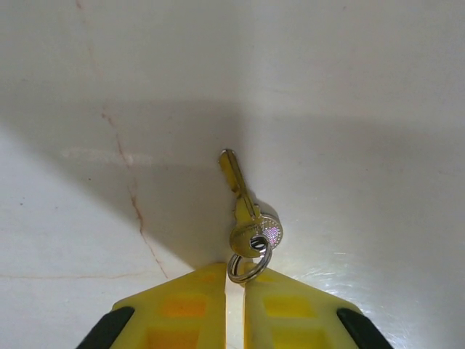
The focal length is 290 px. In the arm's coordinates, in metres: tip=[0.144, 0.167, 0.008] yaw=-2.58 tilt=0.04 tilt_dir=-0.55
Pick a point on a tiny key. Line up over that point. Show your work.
Tiny key: at (243, 196)
Going straight down, the gripper lands at: (235, 276)
Gap right in the picture ≈ 0.002 m
Gap up in the picture ≈ 0.032 m
Picture right, in the arm's axes = (cos(yaw), sin(yaw)) = (cos(-2.58), sin(-2.58)) = (-0.846, -0.533)
Picture up, in the arm's axes = (-sin(yaw), cos(yaw)) = (0.533, -0.846)
Move = gap right × picture right + gap up × picture up = 0.002 × (-0.846, -0.533) + 0.032 × (0.533, -0.846) = (0.015, -0.028) m
New position = tip + move = (0.144, 0.167) + (0.015, -0.028) = (0.159, 0.139) m
Length of the move = √(0.015² + (-0.028)²) = 0.032 m
Lined up before moving (within 0.02 m)? 0.032 ≥ 0.02, so no
